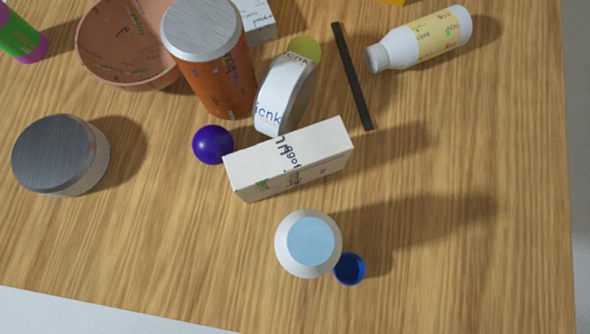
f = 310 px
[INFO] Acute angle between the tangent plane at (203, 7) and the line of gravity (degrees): 90
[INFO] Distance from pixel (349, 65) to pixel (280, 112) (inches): 5.4
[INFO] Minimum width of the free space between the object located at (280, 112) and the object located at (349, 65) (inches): 1.9
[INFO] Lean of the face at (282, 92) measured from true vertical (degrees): 70
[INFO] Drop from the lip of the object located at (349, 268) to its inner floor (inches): 0.8
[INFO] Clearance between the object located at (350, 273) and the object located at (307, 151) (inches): 3.2
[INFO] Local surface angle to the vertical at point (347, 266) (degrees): 90
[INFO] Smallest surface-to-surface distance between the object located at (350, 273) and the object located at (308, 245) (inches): 0.2
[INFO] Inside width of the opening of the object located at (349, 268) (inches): 1.1
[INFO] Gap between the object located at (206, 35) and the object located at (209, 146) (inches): 0.6
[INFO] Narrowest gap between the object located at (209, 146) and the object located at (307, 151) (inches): 0.6
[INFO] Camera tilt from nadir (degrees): 15
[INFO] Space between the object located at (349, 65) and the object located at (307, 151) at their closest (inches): 1.6
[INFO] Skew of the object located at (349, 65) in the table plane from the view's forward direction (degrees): 12
